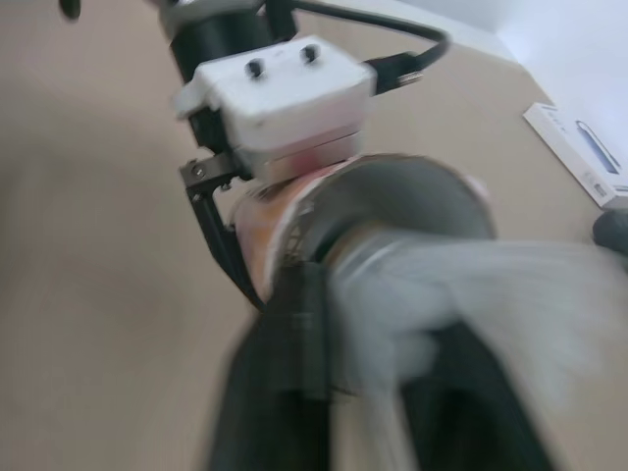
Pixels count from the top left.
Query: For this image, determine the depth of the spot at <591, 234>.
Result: around 40.2 cm
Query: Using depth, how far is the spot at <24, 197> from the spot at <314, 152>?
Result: around 19.4 cm
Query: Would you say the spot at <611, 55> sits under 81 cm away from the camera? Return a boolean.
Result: true
